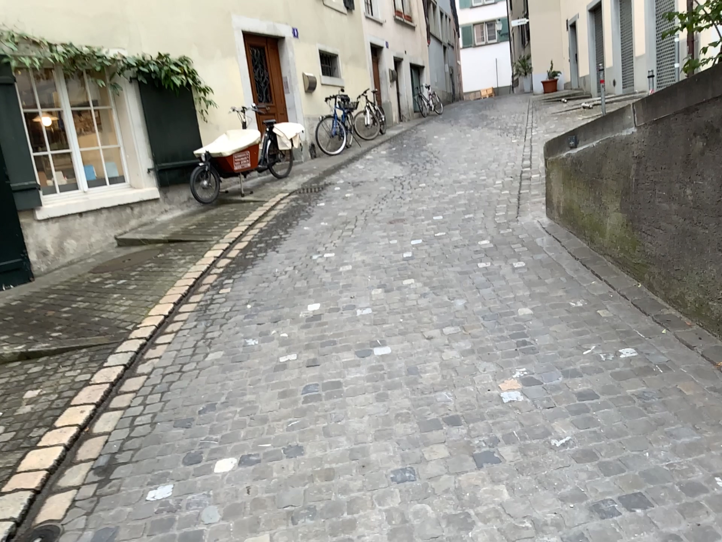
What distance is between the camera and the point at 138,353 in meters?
3.87

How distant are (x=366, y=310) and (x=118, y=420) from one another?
1.62 m

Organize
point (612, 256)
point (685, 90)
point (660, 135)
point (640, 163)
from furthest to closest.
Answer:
point (612, 256) → point (640, 163) → point (660, 135) → point (685, 90)

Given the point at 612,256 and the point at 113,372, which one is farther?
the point at 612,256

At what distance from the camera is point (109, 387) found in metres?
3.45

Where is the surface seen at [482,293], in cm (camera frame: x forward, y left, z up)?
(388, -82, -14)

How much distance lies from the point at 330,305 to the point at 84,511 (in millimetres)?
2079

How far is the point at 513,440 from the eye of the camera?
2404 mm

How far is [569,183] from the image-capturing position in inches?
177

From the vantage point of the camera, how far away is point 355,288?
4355 mm

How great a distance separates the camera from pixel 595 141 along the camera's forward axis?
3947mm

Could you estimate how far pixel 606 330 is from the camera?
3.14m

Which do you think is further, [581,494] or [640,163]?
[640,163]

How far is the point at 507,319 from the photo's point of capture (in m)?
3.46

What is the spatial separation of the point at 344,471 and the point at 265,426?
0.57 meters

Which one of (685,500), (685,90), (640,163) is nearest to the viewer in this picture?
(685,500)

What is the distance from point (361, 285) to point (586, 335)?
1.74m

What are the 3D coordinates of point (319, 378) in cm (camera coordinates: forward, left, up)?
(318, 19, -56)

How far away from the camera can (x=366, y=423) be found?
2697 millimetres

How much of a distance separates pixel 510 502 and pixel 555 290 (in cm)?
192

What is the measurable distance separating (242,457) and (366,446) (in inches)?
21.4

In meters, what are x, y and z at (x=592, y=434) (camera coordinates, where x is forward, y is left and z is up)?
(2.36, -0.93, -0.64)

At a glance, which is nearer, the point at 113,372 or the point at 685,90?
the point at 685,90
